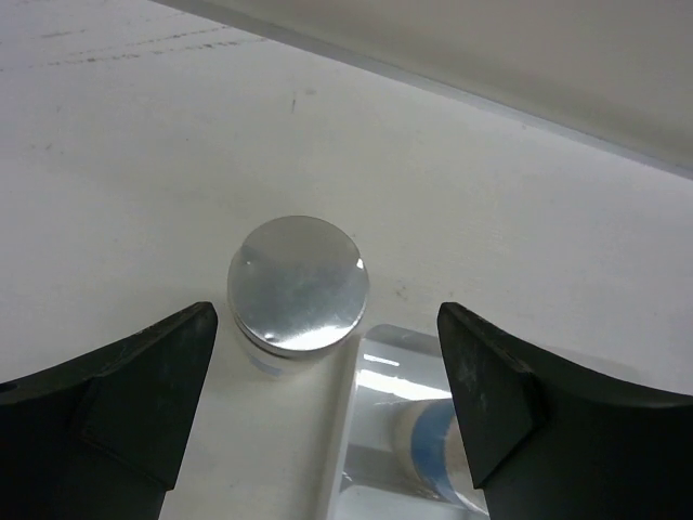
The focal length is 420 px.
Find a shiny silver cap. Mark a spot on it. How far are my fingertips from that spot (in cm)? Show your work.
Where the fingertips would meet: at (325, 313), depth ≈ 14.9 cm
Shiny silver cap: at (297, 271), depth ≈ 17.0 cm
Ahead = object depth − fingertip depth = 17.0 − 14.9 = 2.1 cm
Right of the fingertips ≈ -1.2 cm
Down from the fingertips ≈ -1.4 cm
Total distance = √(ahead² + right² + down²) = √(2.1² + (-1.2)² + (-1.4)²) = 2.8 cm
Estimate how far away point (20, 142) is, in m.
0.32
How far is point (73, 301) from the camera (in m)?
0.29
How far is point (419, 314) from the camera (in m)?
0.33
